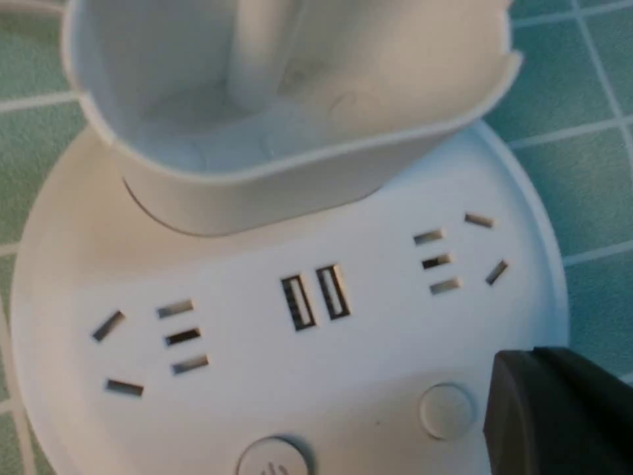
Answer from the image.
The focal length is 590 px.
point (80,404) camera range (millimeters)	125
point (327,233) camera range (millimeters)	140
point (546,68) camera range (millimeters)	192
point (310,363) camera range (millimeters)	134
